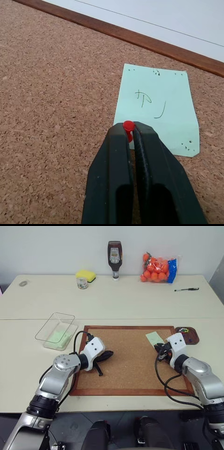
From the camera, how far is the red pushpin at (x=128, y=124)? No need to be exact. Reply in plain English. In camera coordinates, the red pushpin at (x=128, y=124) has a depth of 4 in.
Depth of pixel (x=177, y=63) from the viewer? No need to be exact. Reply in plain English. From where the picture was taken, pixel (x=177, y=63) is about 6 in away.
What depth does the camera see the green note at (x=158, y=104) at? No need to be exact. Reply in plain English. The green note at (x=158, y=104) lies at roughly 5 in from the camera.
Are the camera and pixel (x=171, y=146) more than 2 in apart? yes
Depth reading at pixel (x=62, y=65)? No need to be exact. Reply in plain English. The photo places pixel (x=62, y=65) at a depth of 6 in.
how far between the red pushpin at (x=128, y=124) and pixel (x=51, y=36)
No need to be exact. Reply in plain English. The estimated distance from pixel (x=51, y=36) to the red pushpin at (x=128, y=124) is 5 in.
